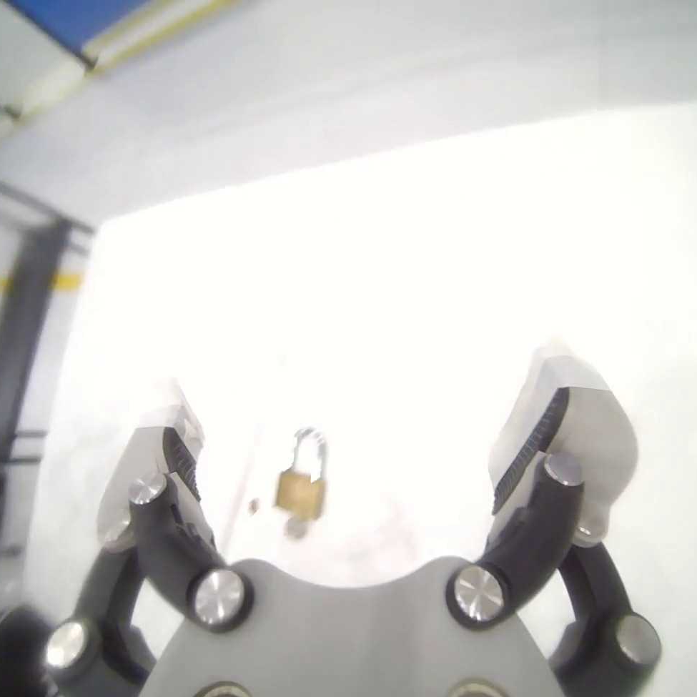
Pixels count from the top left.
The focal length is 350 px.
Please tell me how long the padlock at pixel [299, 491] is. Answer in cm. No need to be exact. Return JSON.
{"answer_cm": 8}
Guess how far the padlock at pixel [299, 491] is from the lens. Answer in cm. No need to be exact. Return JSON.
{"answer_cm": 31}
